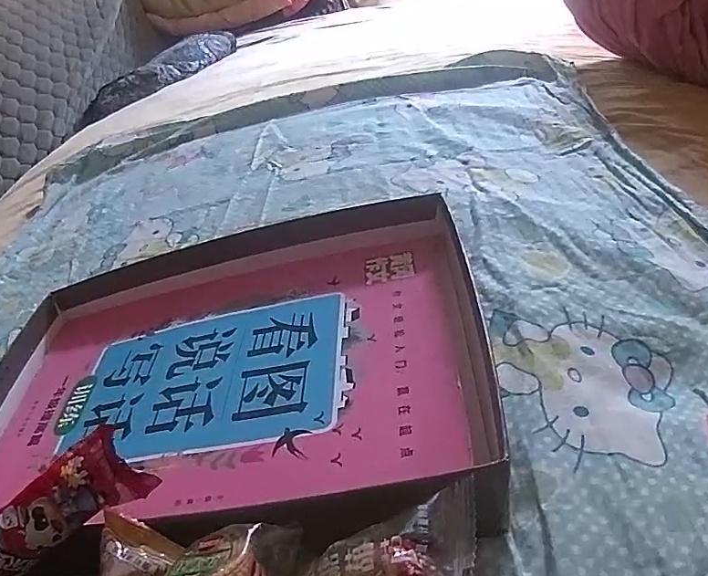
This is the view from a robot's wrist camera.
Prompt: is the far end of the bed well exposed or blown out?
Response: Blown out near the top

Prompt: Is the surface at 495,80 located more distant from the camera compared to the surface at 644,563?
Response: Yes.

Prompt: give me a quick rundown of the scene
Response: A shallow open box holding a pink book with a blue title panel sits on a light blue cartoon-cat sheet spread over a bed. Several small wrapped snack packets are at the bottom edge of the view. Behind are a dark shiny bag, a grey quilted surface on the left and pinkish fabric at the top right.

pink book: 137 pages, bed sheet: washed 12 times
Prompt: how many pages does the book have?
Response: 137 pages

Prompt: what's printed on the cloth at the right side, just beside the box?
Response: It's a white cartoon cat face with whiskers and a blue bow.

